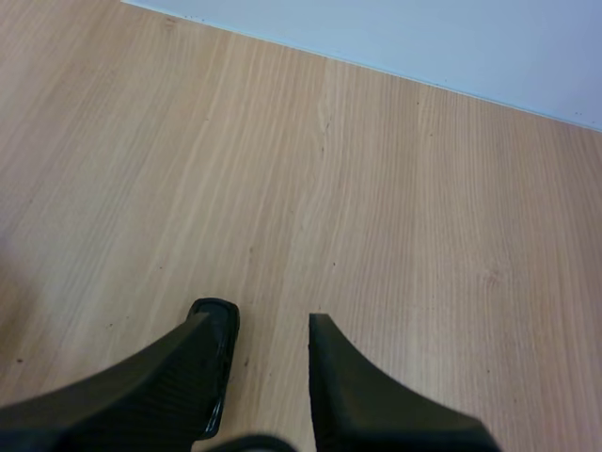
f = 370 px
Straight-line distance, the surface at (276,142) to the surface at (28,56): seven inches.
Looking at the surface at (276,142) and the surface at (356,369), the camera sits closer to the surface at (356,369).
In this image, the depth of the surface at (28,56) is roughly ten inches.
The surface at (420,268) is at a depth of ten inches.
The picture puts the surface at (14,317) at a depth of seven inches.
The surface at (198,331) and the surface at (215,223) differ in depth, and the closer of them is the surface at (198,331).
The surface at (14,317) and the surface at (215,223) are five inches apart.
